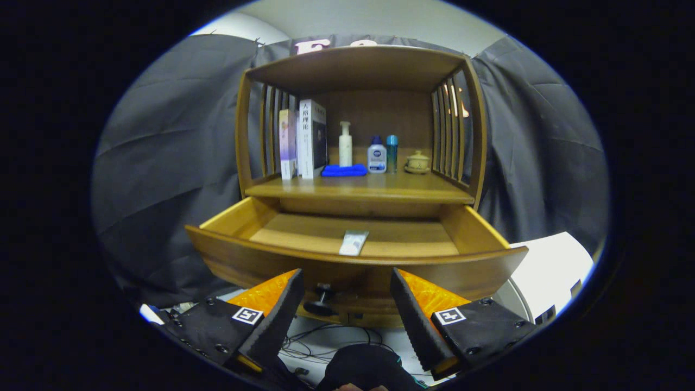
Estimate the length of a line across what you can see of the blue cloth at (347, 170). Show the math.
Physical size ~ 13.3 cm
Endpoints: (323, 170), (367, 170)
Apparent size = 367 - 323 = 44 px
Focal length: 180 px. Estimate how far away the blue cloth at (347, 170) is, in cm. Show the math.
Distance = focal length * physical size / apparent size = 180 * 13.3 / 44 = 54.4 cm
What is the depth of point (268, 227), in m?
0.439
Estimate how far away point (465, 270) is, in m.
0.149
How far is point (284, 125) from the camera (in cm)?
44.2
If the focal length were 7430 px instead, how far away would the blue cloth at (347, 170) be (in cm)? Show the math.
Distance = focal length * physical size / apparent size = 7430 * 13.3 / 44 = 2245.9 cm
